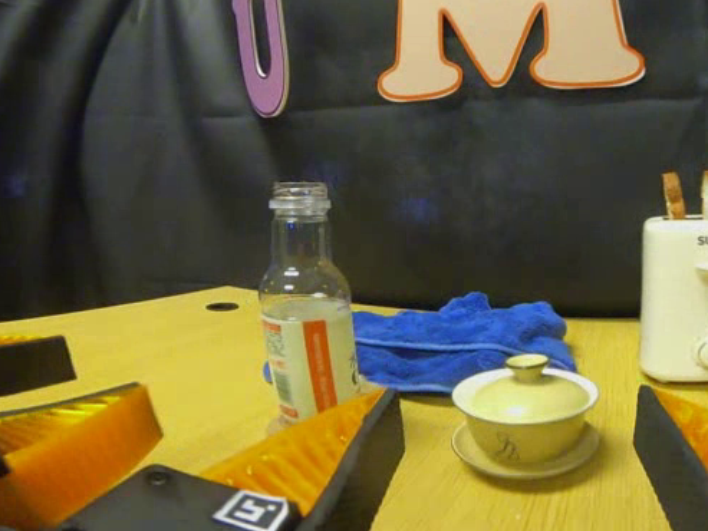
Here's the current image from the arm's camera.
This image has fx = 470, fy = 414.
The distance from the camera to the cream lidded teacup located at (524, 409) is 24 centimeters.
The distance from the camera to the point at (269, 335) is 30 centimeters.
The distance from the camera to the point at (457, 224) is 64 centimeters.
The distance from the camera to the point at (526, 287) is 63 centimeters.
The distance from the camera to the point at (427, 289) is 71 centimeters.
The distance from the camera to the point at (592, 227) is 54 centimeters.
